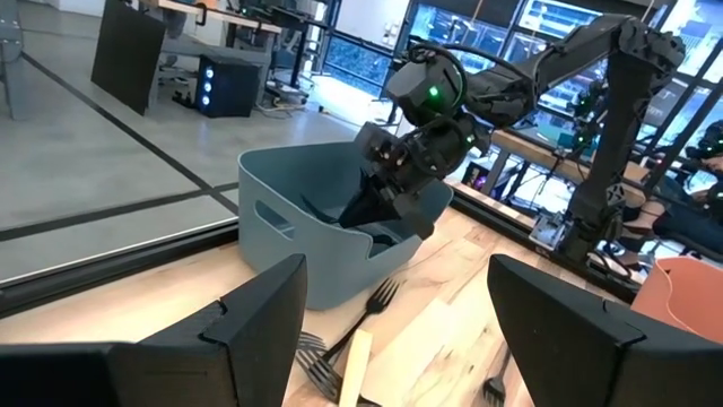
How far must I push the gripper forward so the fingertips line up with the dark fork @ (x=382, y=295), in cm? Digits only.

28.4

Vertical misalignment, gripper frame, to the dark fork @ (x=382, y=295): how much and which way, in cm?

19.7 down

